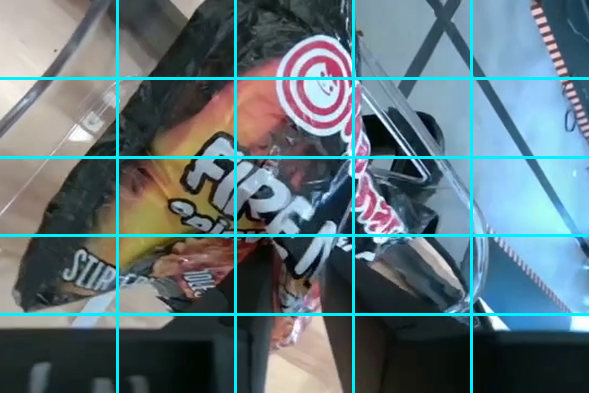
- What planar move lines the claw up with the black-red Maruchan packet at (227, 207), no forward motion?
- Move the gripper 2.0 cm left and 2.1 cm up.
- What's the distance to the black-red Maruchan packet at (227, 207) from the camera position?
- Roughly 9.3 cm from the viewpoint.
